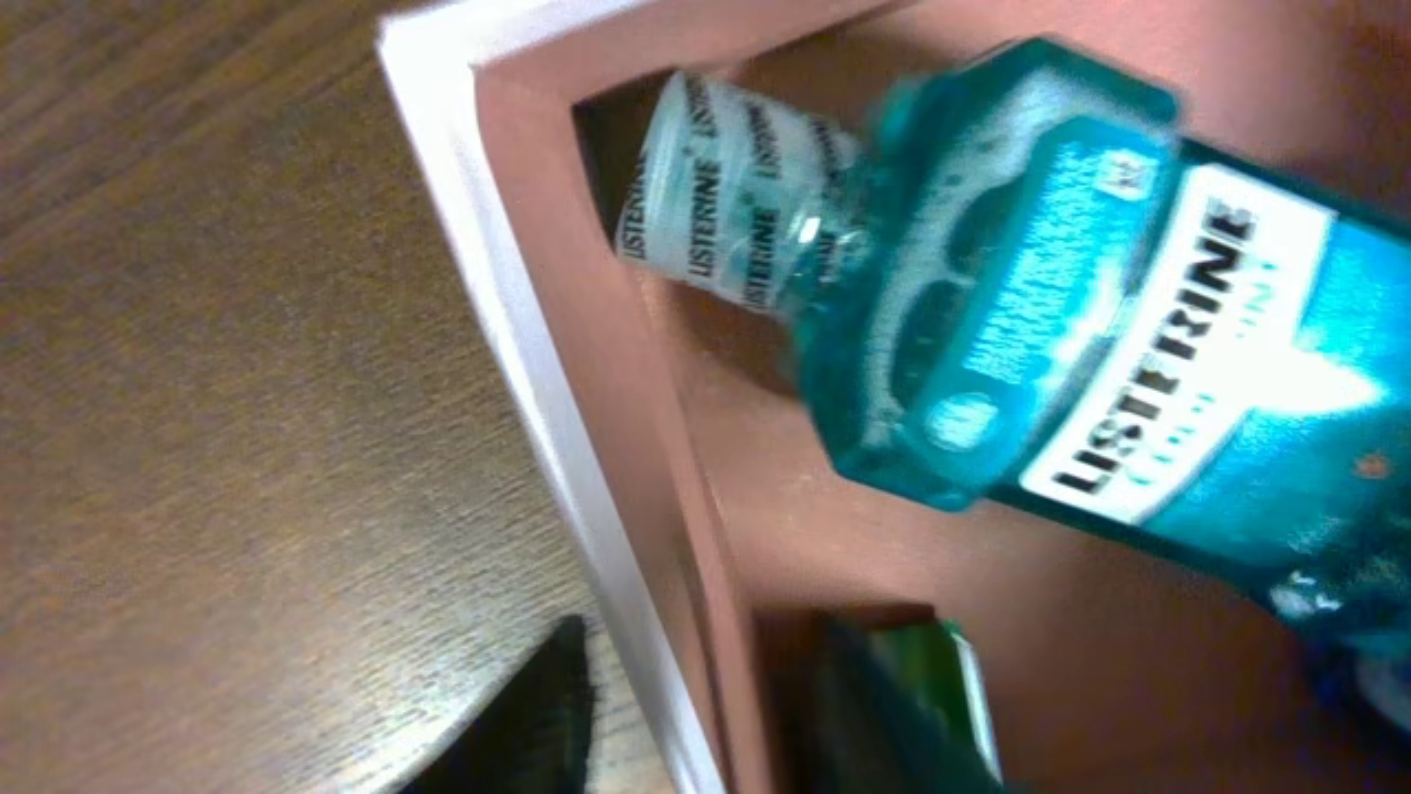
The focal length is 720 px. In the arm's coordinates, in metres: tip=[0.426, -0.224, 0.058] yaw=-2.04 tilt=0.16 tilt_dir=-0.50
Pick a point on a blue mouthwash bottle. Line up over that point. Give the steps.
Blue mouthwash bottle: at (1094, 312)
Going straight down, the gripper lands at: (702, 527)
Gap right in the image ≈ 0.046 m
Gap up in the image ≈ 0.046 m
Image right, in the arm's axes = (cos(yaw), sin(yaw)) = (cos(-2.04), sin(-2.04)) = (-0.452, -0.892)
Image up, in the arm's axes = (-sin(yaw), cos(yaw)) = (0.892, -0.452)
Move = gap right * image right + gap up * image up = 0.046 * (-0.452, -0.892) + 0.046 * (0.892, -0.452) = (0.020, -0.062) m
Goal = tip + move = (0.426, -0.224) + (0.020, -0.062) = (0.446, -0.286) m
Length of the move = sqrt(0.020^2 + (-0.062)^2) = 0.065 m
Lined up to begin with (within 0.02 m)? 0.065 >= 0.02, so no
